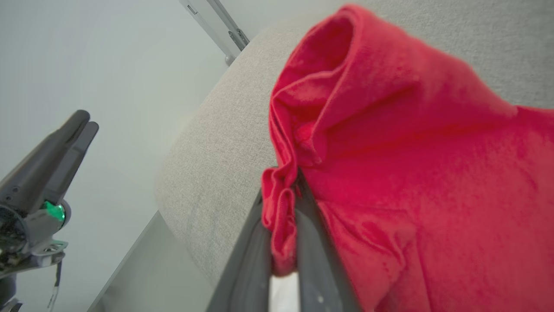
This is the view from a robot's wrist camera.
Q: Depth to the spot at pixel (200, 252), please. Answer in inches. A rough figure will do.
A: 10 inches
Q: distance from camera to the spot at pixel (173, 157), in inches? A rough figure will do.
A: 15 inches
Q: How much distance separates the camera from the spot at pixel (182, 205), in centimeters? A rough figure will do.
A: 30 centimeters
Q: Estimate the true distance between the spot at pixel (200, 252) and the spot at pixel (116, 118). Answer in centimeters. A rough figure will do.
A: 74 centimeters
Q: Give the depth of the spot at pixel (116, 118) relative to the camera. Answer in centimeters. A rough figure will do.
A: 74 centimeters
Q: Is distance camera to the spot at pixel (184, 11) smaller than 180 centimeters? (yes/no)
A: yes
